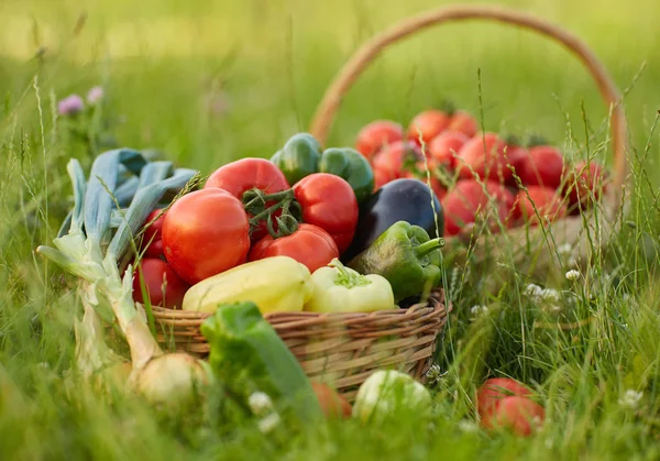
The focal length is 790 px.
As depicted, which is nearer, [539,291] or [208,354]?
[208,354]

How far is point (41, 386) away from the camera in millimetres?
1657

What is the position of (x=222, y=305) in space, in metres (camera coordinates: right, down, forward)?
(-0.25, 0.17, 1.82)

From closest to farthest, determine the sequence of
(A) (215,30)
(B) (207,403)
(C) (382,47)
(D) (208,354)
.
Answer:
(B) (207,403), (D) (208,354), (C) (382,47), (A) (215,30)

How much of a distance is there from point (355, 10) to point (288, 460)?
9.57 ft

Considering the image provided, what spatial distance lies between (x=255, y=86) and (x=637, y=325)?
15.4 feet

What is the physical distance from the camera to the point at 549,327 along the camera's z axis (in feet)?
7.23

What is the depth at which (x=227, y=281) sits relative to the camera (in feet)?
6.62

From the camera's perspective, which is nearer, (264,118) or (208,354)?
(208,354)

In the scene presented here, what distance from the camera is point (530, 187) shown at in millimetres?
3344

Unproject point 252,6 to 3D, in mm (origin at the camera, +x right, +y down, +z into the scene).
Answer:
(-631, -1826, 6457)

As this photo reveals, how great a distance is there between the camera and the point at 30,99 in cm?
297

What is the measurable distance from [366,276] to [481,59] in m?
4.27

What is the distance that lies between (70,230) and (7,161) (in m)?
0.45

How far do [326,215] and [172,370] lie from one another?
30.9 inches

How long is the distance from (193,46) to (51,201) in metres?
2.80

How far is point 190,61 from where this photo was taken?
6.13 meters

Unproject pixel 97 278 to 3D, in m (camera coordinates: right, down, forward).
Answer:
(-0.58, 0.12, 1.99)

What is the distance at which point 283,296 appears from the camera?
6.41 feet

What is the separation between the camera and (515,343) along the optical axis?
2.34m

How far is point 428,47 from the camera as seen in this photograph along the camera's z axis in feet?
25.4

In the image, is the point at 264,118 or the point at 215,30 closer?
the point at 264,118

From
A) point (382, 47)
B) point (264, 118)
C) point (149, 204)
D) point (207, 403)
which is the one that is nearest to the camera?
point (207, 403)
